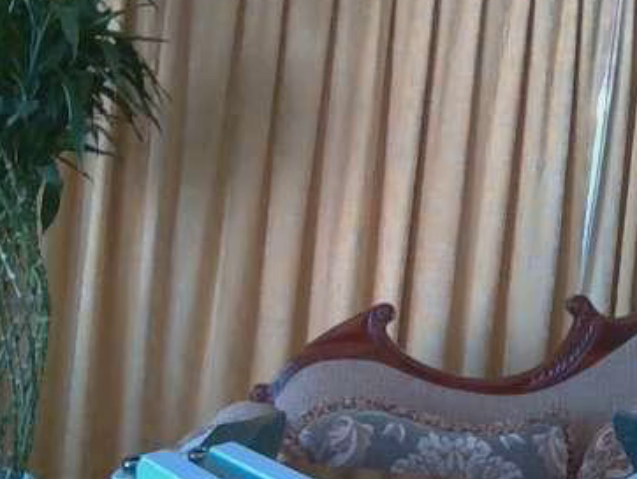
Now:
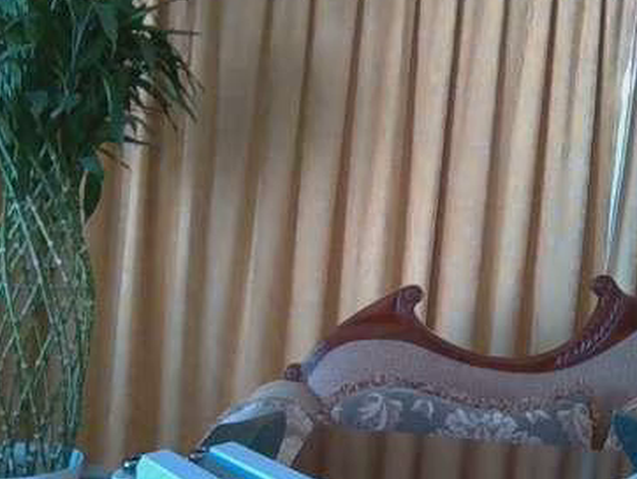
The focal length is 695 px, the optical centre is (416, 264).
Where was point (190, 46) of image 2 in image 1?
[158, 54]
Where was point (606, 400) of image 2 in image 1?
[582, 423]
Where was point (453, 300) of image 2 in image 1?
[425, 318]
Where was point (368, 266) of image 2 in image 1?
[339, 283]
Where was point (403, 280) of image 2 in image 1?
[375, 298]
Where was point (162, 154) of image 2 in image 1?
[126, 164]
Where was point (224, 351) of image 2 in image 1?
[188, 369]
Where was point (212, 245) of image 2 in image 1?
[176, 259]
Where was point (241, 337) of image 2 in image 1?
[206, 354]
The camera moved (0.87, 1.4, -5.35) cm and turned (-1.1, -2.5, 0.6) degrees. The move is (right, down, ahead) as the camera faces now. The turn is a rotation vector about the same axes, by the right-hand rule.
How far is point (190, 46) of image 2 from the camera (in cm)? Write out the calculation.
Same point in image 1: (158, 54)
Lens distortion: small
With the camera's turn undone = (158, 54) rotated by (1.1, 2.5, -0.6) degrees = (188, 45)
Disparity in x = 188 − 190 = -2 px, too small to triangulate
Depth by eye ≈ 246.8 cm
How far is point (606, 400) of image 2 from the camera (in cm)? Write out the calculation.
Same point in image 1: (582, 423)
Lens distortion: small
With the camera's turn undone = (582, 423) rotated by (1.1, 2.5, -0.6) degrees = (615, 409)
Disparity in x = 615 − 606 = 9 px, too small to triangulate
Depth by eye ≈ 190.6 cm
